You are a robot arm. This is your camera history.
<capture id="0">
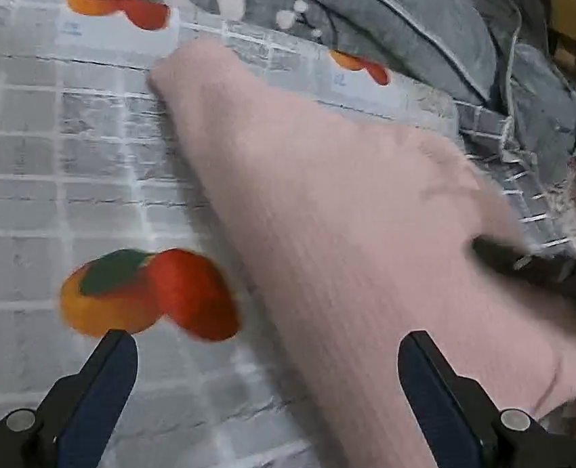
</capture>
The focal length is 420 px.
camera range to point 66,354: 5.1 inches
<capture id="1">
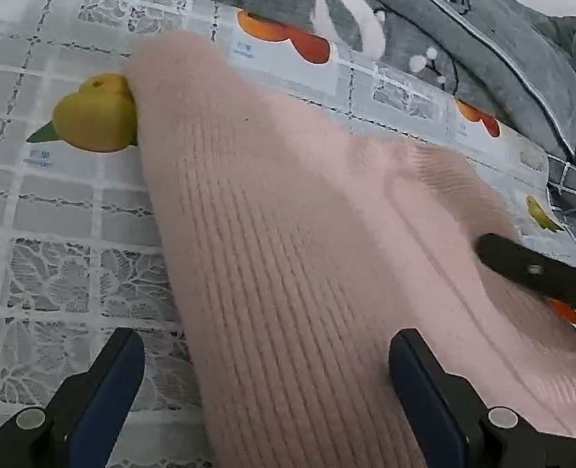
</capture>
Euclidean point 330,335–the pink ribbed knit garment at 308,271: 0.9 inches
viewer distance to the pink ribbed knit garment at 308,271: 5.4 inches
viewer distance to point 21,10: 8.1 inches
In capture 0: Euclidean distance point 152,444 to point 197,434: 0.7 inches
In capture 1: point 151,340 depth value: 6.0 inches
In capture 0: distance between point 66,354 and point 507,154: 21.6 inches
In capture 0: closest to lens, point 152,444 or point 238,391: point 152,444
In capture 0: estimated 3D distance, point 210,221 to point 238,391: 3.6 inches
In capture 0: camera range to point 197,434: 5.3 inches
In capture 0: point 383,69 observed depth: 16.7 inches
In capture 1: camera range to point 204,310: 5.2 inches
